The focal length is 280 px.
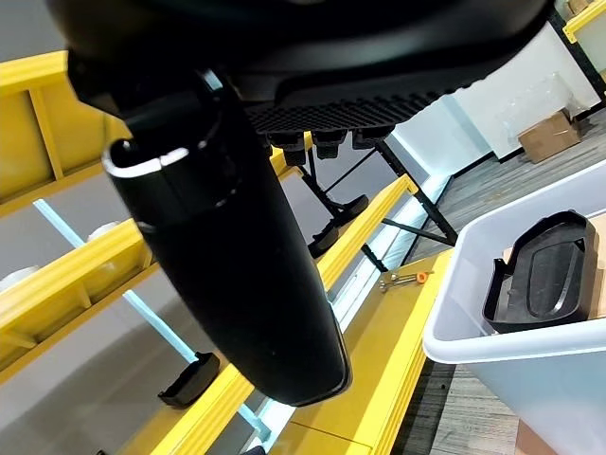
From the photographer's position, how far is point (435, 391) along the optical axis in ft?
2.858

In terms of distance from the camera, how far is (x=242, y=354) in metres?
0.071

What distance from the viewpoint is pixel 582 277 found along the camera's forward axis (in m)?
0.411

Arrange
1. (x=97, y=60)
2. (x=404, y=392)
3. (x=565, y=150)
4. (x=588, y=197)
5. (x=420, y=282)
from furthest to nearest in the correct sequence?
(x=565, y=150) → (x=420, y=282) → (x=404, y=392) → (x=588, y=197) → (x=97, y=60)

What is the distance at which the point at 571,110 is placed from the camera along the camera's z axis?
151.9 cm

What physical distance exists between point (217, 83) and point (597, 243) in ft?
2.102

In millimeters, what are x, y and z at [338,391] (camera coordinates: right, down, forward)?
(11, 49, 89)

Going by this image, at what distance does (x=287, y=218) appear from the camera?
2.49 inches

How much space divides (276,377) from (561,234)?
62.1 cm

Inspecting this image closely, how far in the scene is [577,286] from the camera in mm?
404

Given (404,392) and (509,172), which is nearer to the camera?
(404,392)

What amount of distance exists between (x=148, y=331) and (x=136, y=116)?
49.85 inches

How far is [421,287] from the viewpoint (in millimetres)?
1089

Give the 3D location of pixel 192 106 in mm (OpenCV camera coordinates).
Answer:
(-18, -21, 48)

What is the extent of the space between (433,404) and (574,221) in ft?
2.108

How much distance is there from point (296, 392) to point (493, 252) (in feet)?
2.221

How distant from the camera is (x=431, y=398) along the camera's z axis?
0.859m

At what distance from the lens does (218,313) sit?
6.2cm

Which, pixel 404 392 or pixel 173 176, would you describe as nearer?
pixel 173 176

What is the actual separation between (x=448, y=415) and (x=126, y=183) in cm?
107.9

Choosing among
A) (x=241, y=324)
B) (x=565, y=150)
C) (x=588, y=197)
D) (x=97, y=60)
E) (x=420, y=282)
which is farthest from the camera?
(x=565, y=150)

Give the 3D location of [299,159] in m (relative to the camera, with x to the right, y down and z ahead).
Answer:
(-0.001, -0.033, 0.124)

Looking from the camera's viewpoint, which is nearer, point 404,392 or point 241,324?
point 241,324
